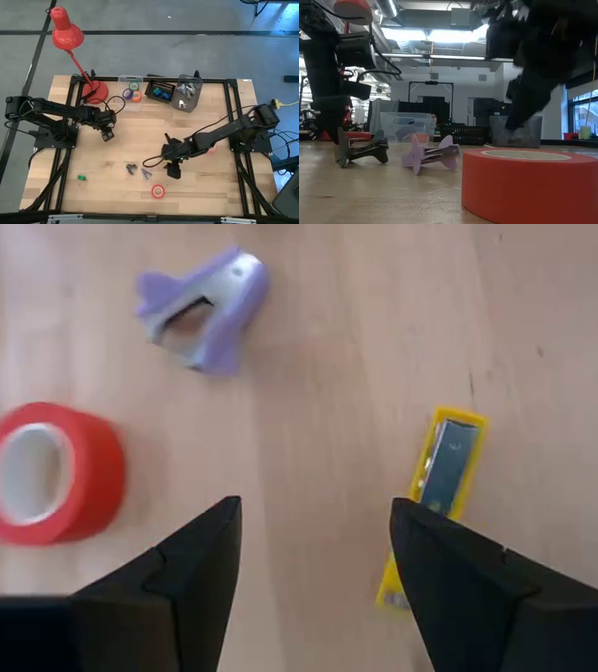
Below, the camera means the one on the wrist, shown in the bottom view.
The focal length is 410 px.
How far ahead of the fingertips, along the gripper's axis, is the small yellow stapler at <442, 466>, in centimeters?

3.5

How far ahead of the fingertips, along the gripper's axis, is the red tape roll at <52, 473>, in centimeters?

5.9

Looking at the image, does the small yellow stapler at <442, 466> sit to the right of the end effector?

yes

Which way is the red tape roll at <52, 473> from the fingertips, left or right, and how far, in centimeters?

10.7 left

